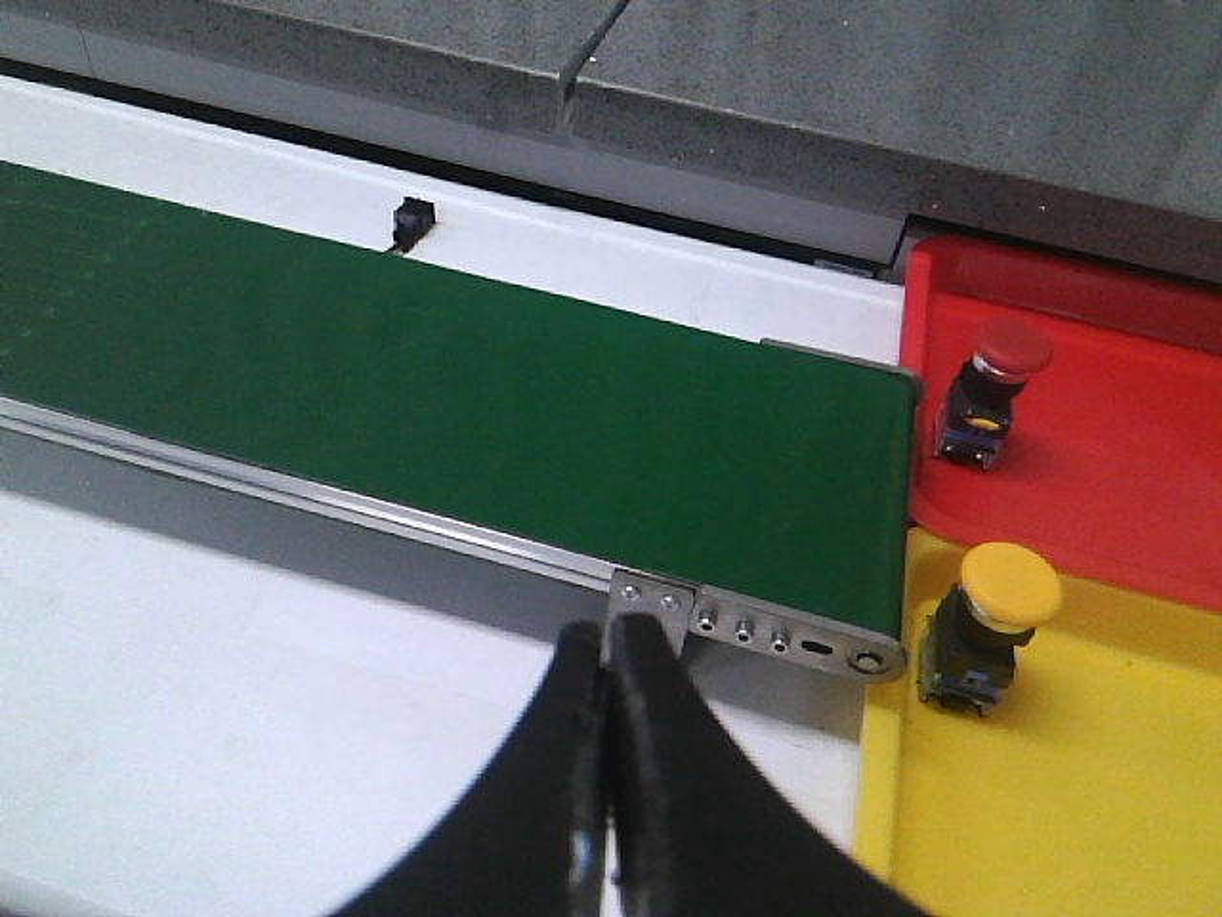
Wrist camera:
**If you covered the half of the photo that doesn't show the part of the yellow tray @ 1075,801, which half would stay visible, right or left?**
right

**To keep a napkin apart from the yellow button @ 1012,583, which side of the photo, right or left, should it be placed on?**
left

